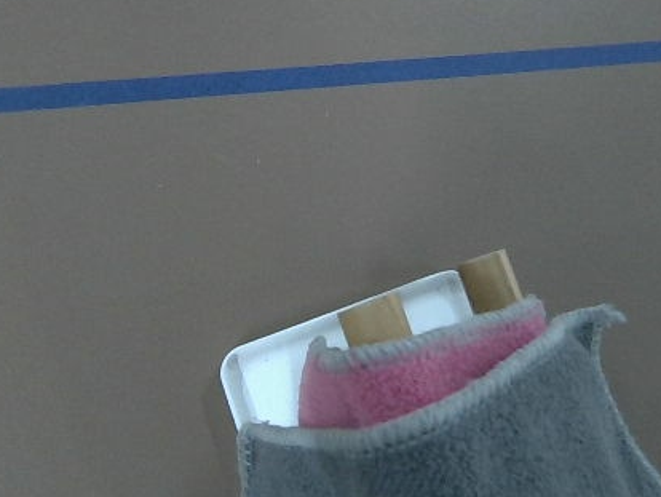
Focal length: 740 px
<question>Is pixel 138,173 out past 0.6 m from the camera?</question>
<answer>no</answer>
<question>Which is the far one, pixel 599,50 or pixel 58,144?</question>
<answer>In this photo, of pixel 599,50 and pixel 58,144, the more distant one is pixel 599,50.</answer>
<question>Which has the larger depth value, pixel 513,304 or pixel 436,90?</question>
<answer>Between pixel 436,90 and pixel 513,304, the one that lies farther from the camera is pixel 436,90.</answer>
